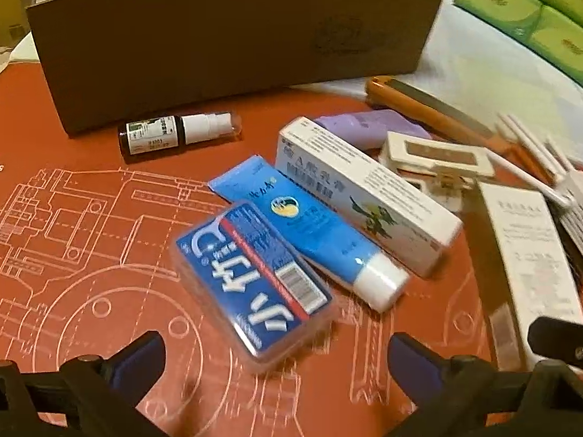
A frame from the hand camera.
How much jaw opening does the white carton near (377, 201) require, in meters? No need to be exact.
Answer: It's about 0.04 meters across.
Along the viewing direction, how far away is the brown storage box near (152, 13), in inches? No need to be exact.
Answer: I'd estimate 9 inches.
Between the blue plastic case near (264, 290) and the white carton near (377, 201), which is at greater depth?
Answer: The white carton lies farther out.
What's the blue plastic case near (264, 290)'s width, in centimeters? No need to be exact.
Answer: It's about 5 centimeters across.
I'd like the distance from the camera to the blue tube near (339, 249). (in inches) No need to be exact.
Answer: Roughly 9 inches.
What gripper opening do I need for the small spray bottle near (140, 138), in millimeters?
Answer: 24 millimeters or so.
